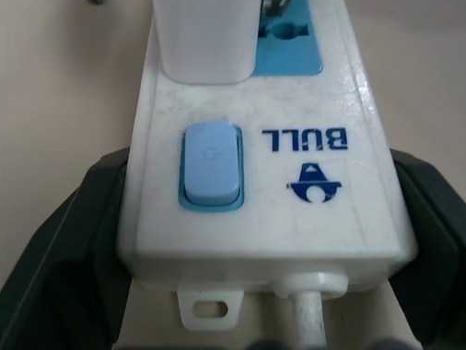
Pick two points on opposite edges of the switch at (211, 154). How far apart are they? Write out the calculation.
Physical size ≈ 1.9 cm
Endpoints: (211, 121), (211, 210)
Apparent size = 210 - 121 = 89 px
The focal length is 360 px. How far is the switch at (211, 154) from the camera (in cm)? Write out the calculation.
Depth = focal length * physical size / apparent size = 360 * 1.9 / 89 = 7.7 cm
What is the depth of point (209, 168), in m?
0.073
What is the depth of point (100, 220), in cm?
6.5
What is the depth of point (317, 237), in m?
0.068
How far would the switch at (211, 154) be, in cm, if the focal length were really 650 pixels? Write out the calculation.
Depth = focal length * physical size / apparent size = 650 * 1.9 / 89 = 13.9 cm
